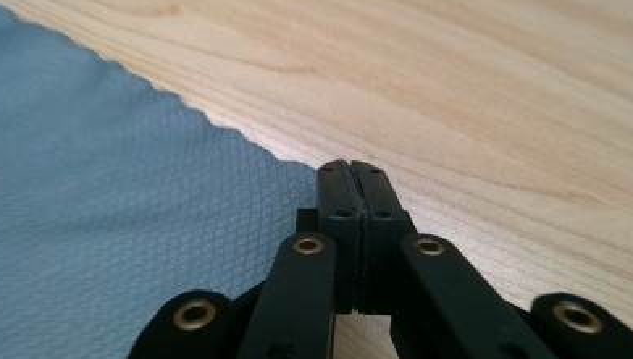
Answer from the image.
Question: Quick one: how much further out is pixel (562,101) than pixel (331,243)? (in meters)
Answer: approximately 0.069 metres

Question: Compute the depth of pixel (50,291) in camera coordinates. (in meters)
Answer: approximately 0.100 metres

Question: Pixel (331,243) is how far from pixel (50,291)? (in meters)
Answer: approximately 0.086 metres

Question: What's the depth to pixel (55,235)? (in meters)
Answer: approximately 0.107 metres

